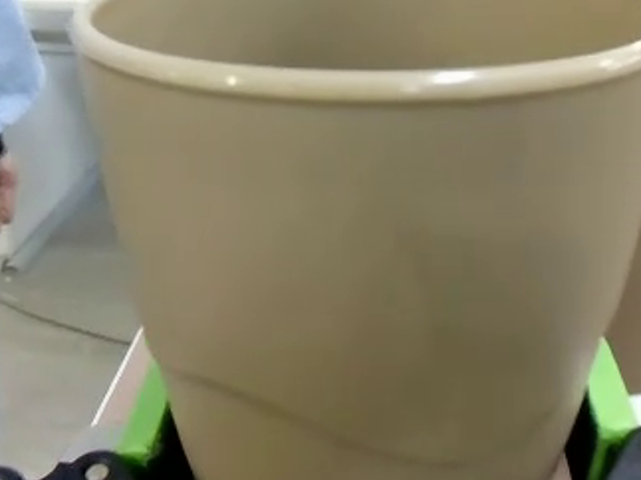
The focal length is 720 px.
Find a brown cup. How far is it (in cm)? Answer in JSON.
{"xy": [380, 157], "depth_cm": 5.9}
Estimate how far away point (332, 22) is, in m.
0.124
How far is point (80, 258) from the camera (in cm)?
209.7
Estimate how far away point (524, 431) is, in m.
0.084
